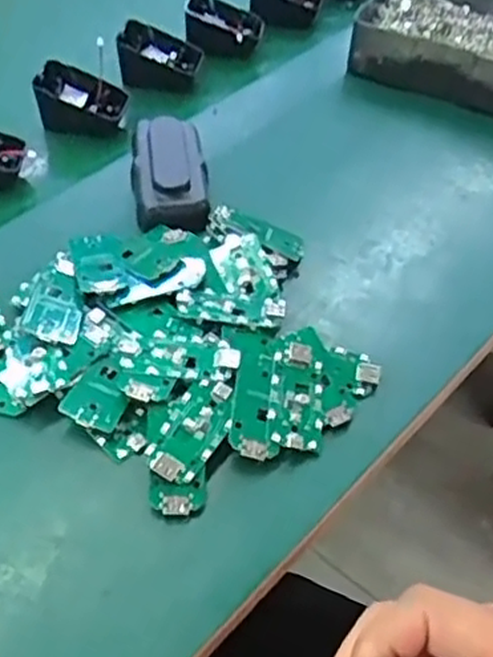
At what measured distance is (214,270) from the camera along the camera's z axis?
1.589 feet

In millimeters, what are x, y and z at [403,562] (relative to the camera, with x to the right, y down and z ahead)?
(246, 367, 1141)

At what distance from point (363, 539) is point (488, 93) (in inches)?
28.88

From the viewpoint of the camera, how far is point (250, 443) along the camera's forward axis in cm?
40.1

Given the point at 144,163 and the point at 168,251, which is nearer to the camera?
the point at 168,251

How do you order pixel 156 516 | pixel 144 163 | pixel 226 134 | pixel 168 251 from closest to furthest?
1. pixel 156 516
2. pixel 168 251
3. pixel 144 163
4. pixel 226 134

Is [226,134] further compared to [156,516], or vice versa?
[226,134]

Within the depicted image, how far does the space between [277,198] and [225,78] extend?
18.4cm

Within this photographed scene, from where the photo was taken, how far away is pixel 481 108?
65.2 cm

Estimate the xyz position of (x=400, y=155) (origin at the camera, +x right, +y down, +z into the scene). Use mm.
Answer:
(120, -133, 596)

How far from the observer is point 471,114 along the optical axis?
0.650 m

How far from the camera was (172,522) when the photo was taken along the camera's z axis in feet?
1.244

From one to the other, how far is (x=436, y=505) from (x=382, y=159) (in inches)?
30.96

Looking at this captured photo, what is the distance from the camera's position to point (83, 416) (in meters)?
0.404

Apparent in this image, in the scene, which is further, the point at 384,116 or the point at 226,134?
the point at 384,116

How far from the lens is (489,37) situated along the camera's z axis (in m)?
0.677

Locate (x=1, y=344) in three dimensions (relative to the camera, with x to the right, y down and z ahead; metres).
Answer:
(-0.143, 0.010, 0.439)

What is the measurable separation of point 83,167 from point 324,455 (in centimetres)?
32.6

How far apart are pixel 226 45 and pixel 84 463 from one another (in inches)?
17.70

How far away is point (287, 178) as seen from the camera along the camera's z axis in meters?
0.561

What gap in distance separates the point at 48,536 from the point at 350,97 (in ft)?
1.538

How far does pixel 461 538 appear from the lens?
118.4 centimetres

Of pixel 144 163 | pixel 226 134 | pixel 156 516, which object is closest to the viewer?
pixel 156 516
